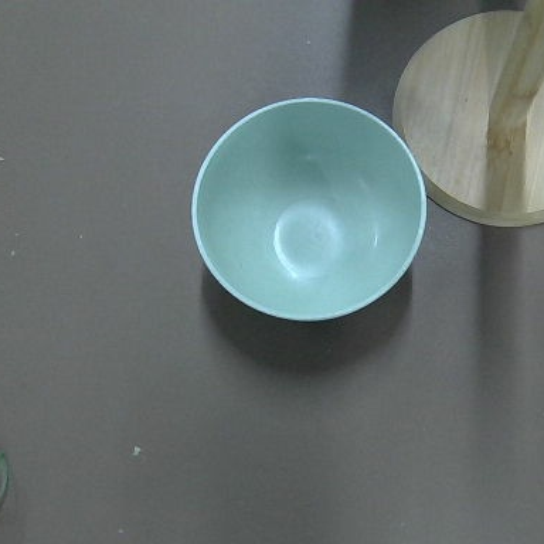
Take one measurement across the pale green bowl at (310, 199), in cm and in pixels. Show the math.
Physical size ≈ 13.3 cm
Opposite edges: (191, 209), (425, 209)
Size in the image = 425 - 191 = 234 px
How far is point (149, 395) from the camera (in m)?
0.41
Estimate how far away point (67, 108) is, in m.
0.45
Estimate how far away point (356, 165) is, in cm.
40.8
